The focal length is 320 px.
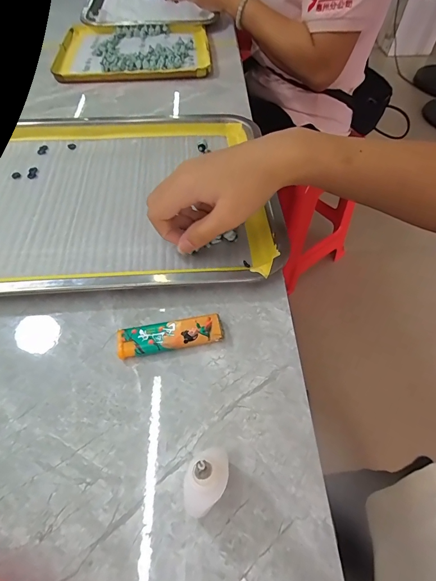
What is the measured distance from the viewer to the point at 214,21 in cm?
60.0

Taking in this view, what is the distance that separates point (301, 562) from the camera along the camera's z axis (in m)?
0.175

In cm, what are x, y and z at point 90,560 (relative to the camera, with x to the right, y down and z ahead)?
(-7.0, 14.7, 17.6)

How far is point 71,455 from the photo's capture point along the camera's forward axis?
0.670 feet

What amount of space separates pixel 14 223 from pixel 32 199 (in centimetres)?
3.4

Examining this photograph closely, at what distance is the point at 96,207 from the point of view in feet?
1.097

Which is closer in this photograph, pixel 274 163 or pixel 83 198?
pixel 274 163

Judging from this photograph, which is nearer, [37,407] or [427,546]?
[37,407]

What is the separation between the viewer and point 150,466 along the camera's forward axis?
20.0 cm

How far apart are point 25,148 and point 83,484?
378 mm

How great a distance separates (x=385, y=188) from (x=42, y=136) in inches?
15.31

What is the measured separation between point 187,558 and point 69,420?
0.110 m

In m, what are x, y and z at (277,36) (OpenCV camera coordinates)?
(0.105, -0.451, 0.572)

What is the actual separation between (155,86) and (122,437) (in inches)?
18.94

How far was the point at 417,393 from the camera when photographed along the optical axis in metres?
1.101

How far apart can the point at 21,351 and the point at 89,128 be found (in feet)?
0.956

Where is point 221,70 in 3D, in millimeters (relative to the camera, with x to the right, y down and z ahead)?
(5, -358, 524)

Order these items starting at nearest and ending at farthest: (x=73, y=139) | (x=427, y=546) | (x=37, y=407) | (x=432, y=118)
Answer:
(x=37, y=407) → (x=427, y=546) → (x=73, y=139) → (x=432, y=118)

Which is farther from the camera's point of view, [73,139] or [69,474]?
[73,139]

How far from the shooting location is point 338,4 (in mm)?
507

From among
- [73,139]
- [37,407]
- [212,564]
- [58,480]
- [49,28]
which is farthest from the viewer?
[49,28]

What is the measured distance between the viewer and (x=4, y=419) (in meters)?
0.216

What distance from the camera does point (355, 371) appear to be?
1164mm
